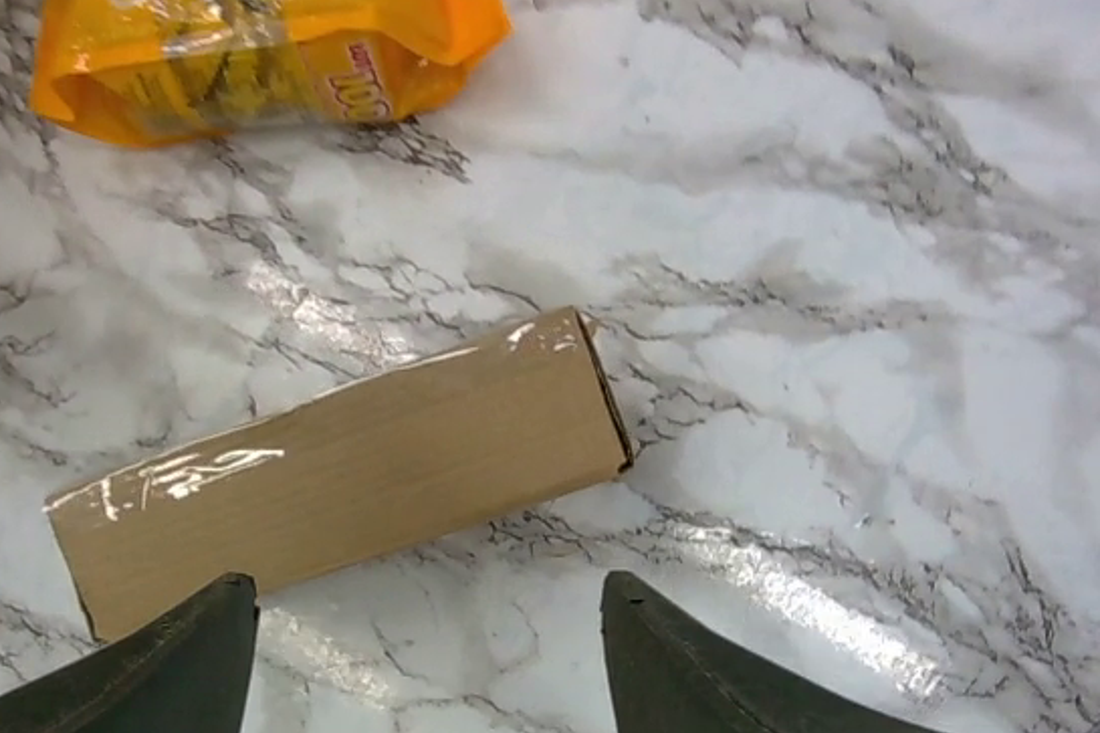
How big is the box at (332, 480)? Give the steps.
True size ≈ 17.6 cm
Edge pixels: (71, 570), (606, 386)
Size in the image = √((606 - 71)² + (570 - 386)²) = 566 px
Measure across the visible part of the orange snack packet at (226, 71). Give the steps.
True size ≈ 17.4 cm
Edge pixels: (35, 71), (469, 71)
Size in the image = 469 - 35 = 434 px
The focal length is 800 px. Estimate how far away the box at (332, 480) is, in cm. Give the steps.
Distance = focal length · true size / size in the image = 800 · 17.6 / 566 = 24.9 cm
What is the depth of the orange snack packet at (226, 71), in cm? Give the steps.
Distance = focal length · true size / size in the image = 800 · 17.4 / 434 = 32.1 cm
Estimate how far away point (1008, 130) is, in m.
0.303
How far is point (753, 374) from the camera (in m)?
0.314
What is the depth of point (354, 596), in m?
0.337
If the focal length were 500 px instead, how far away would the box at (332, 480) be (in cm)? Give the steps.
Distance = focal length · true size / size in the image = 500 · 17.6 / 566 = 15.5 cm
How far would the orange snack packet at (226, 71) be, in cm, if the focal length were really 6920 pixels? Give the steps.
Distance = focal length · true size / size in the image = 6920 · 17.4 / 434 = 277.4 cm
